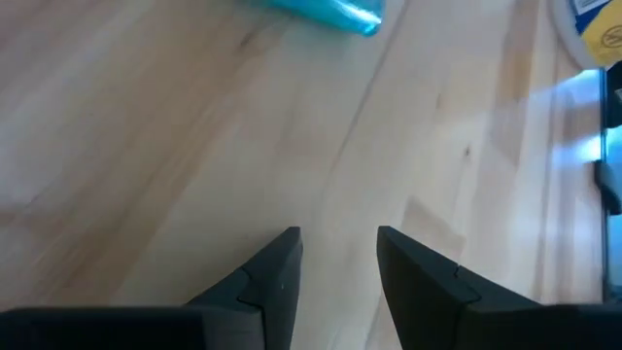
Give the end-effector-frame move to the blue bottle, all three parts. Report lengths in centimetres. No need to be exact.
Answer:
right 1 centimeter; up 7 centimeters; forward 4 centimeters
